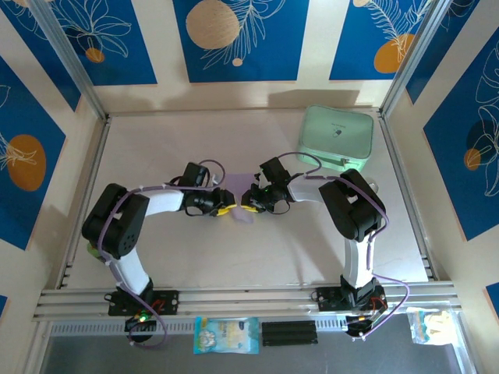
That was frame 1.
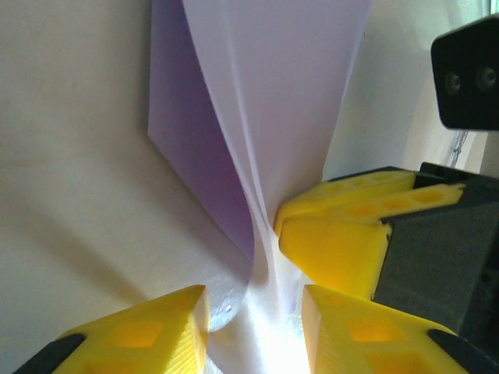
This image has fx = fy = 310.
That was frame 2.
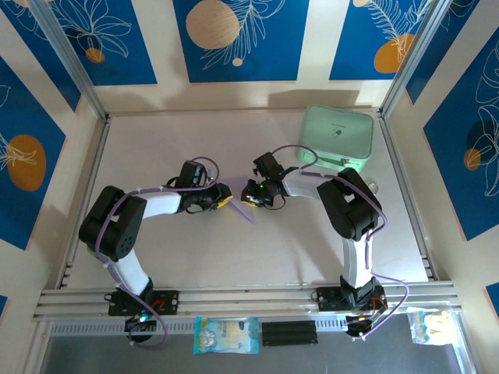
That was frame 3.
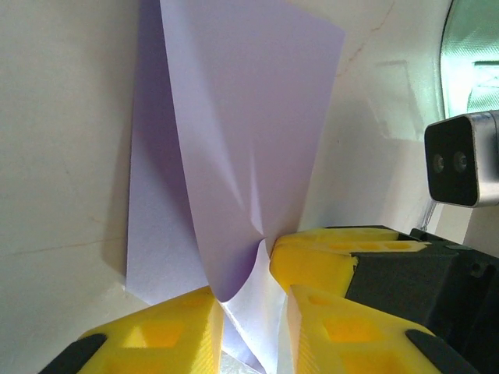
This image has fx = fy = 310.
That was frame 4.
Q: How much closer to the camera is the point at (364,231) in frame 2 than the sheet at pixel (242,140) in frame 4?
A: 2.3 cm
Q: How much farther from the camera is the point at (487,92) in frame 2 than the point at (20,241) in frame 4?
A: 4.8 cm
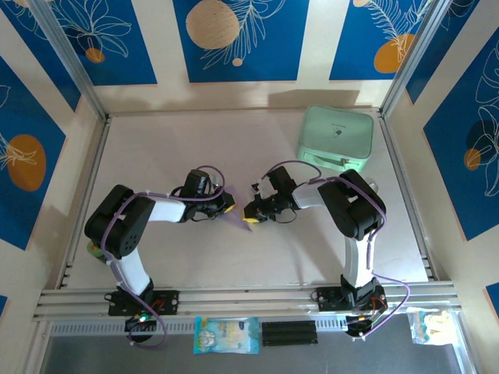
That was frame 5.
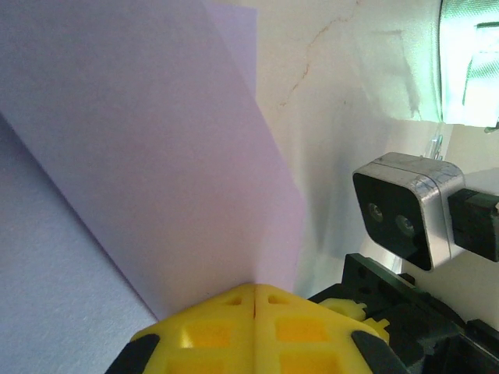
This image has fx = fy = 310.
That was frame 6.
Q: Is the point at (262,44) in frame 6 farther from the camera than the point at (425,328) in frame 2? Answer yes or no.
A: yes
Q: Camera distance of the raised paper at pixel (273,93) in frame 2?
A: approximately 10.6 cm
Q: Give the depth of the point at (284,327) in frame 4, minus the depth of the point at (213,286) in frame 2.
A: 7.5 cm
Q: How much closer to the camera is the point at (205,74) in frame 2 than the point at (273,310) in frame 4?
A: 8.7 cm
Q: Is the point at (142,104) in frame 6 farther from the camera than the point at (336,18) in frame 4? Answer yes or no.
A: no
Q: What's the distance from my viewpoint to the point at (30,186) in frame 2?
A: approximately 6.1 cm
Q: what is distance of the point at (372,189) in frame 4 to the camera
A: approximately 24.6 cm
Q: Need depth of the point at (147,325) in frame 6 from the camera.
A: approximately 8.4 cm
